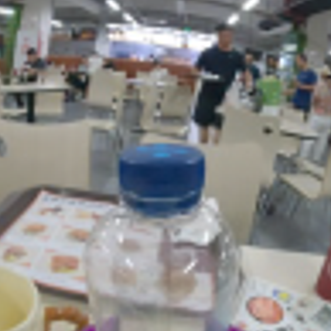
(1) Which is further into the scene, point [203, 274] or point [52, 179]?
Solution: That would be point [52, 179].
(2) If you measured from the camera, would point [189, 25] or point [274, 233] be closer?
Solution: Point [274, 233] is the nearer one.
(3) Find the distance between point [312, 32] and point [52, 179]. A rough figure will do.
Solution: approx 640 cm
